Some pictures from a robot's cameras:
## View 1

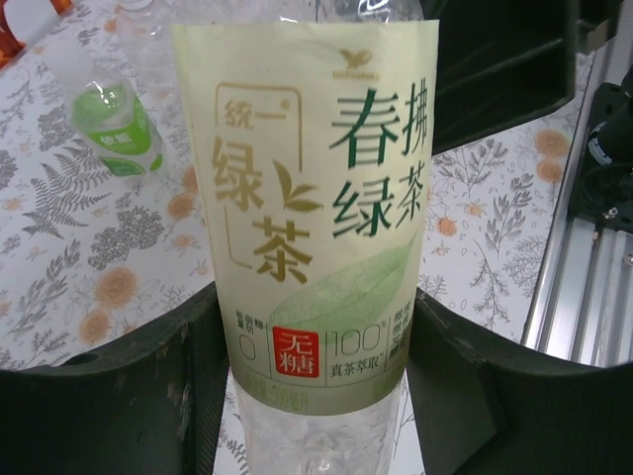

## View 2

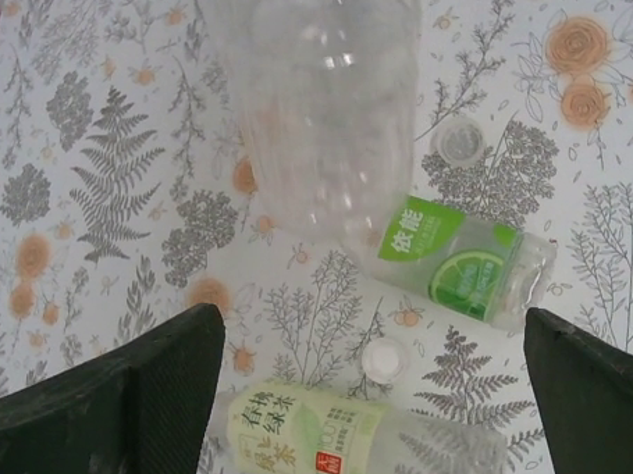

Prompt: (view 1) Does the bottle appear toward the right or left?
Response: left

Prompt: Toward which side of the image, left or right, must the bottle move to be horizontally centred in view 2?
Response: left

